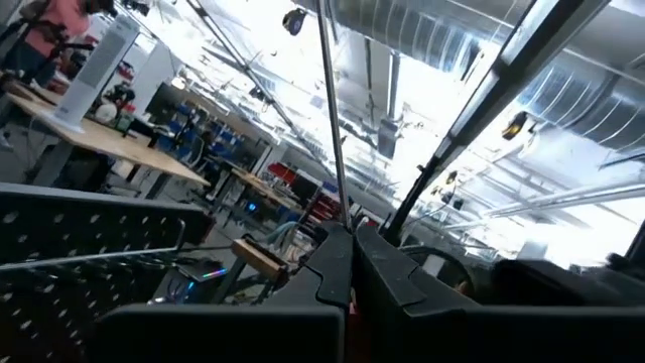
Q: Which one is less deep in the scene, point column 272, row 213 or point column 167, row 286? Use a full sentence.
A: Between point column 272, row 213 and point column 167, row 286, the one more in the foreground is point column 167, row 286.
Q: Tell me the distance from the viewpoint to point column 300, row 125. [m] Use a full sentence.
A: The photo places point column 300, row 125 at a depth of 5.35 metres.
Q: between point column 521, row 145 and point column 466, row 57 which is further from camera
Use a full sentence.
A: Given point column 521, row 145 and point column 466, row 57, the farther one from the lens is point column 521, row 145.
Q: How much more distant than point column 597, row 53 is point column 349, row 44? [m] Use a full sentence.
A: The range offset of point column 349, row 44 beyond point column 597, row 53 is 1.65 metres.
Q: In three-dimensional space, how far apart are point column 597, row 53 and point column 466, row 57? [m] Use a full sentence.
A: Between point column 597, row 53 and point column 466, row 57, the distance is 0.72 metres.
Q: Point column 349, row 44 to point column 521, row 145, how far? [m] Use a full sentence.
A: Point column 521, row 145 lies at a distance from point column 349, row 44 of about 2.08 metres.
